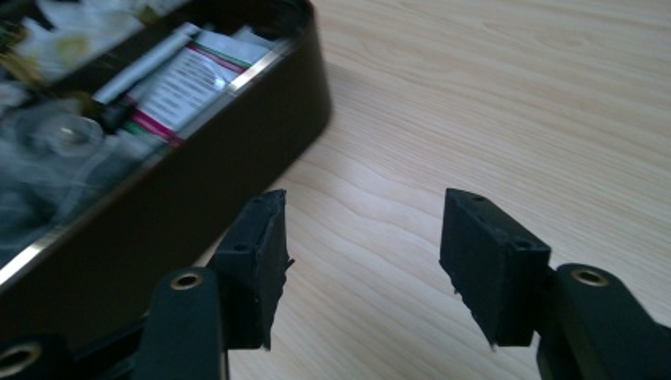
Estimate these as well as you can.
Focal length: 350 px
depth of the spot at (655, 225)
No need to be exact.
It's 15 cm away.
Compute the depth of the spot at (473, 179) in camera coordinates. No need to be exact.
The depth is 18 cm.
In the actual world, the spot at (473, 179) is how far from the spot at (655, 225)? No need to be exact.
Just about 8 cm.
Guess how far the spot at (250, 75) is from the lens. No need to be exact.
Estimated at 15 cm.
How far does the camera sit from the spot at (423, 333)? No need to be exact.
The depth is 14 cm.
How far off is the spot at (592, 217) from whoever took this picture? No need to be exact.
16 cm from the camera.
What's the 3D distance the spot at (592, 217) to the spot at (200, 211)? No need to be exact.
I get 18 cm.
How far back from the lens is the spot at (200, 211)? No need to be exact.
The spot at (200, 211) sits about 16 cm away.
